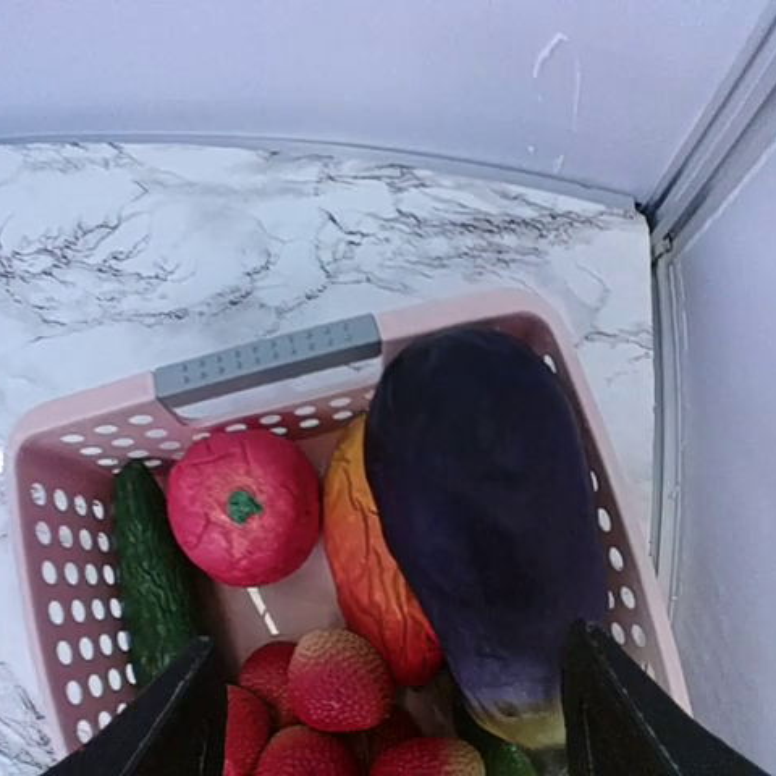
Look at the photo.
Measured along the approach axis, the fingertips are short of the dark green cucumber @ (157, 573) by 3.4 inches.
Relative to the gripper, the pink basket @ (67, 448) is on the left.
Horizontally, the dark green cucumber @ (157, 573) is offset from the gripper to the left.
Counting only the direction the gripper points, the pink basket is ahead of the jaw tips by 4.0 inches.
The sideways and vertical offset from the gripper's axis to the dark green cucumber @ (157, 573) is 3.5 inches left and 2.6 inches down.
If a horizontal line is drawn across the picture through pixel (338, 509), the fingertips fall below it.
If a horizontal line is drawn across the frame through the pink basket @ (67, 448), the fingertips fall below it.
